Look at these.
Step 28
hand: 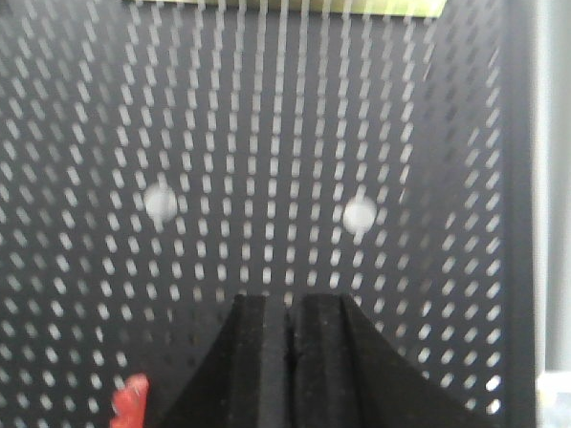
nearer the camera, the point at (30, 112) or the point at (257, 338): The point at (257, 338).
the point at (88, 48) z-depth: 363 mm.
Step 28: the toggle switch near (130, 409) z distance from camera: 317 mm.
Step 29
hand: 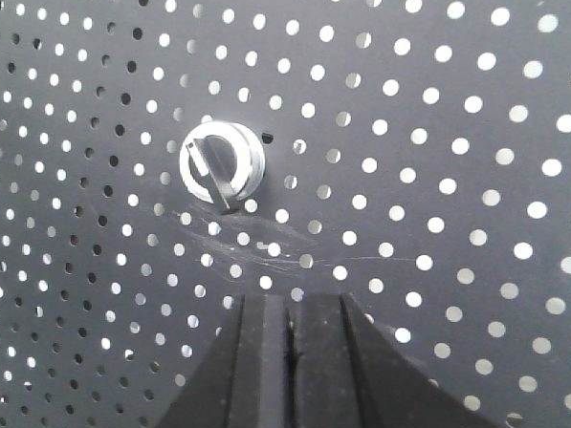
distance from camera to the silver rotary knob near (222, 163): 206 mm.
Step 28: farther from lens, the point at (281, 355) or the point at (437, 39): The point at (437, 39).
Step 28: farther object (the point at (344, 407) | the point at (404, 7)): The point at (404, 7).
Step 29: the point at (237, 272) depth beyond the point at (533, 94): 57 mm.
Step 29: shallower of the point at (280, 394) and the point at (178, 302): The point at (280, 394).
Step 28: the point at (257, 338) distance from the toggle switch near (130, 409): 265 mm.
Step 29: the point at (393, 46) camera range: 189 mm.
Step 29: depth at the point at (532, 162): 176 mm.
